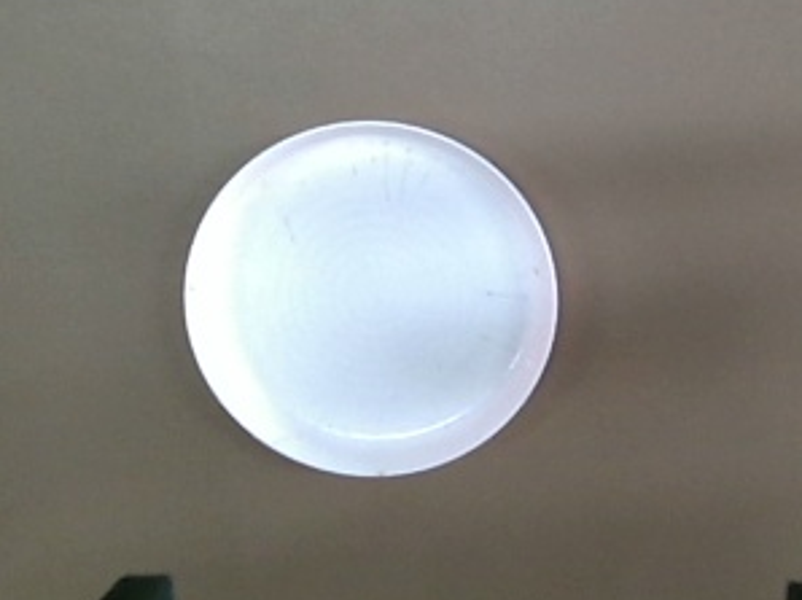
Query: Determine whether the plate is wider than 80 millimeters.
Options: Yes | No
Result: Yes
